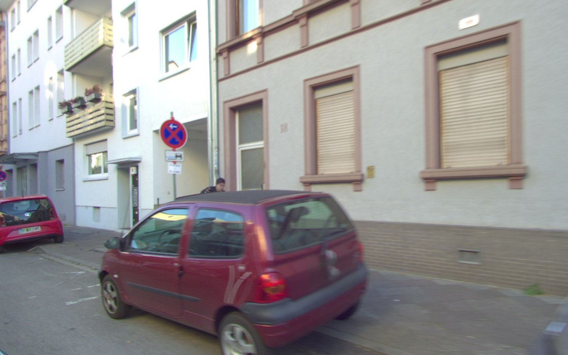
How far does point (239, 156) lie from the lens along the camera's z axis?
29.3 feet

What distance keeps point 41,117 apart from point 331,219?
816 inches

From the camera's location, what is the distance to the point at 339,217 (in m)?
3.37

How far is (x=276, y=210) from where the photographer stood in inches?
115

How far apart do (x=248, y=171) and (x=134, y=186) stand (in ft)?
16.6

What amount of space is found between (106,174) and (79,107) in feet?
9.49

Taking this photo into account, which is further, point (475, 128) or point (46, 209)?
point (46, 209)

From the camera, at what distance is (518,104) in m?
4.70

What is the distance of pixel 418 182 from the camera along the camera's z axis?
18.4ft

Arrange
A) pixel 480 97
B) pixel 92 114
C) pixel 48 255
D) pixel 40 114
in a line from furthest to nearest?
pixel 40 114 → pixel 92 114 → pixel 48 255 → pixel 480 97

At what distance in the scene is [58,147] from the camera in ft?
56.7

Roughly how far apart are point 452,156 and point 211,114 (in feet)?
19.8

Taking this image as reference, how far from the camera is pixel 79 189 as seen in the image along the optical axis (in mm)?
15649

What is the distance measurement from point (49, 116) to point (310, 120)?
54.4ft

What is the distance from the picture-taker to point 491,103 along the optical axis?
16.6 ft

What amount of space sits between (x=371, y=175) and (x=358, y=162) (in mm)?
340

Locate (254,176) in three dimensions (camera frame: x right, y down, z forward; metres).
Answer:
(-0.73, -0.03, 9.07)

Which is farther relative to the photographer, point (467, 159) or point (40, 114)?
point (40, 114)

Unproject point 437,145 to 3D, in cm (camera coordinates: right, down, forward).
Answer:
(235, -48, 543)

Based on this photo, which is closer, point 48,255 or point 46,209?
point 48,255

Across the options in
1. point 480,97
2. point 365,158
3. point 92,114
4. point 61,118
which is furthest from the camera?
point 61,118

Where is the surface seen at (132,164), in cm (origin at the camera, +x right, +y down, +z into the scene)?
(-502, -42, 1214)

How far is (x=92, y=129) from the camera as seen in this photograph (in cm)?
1406
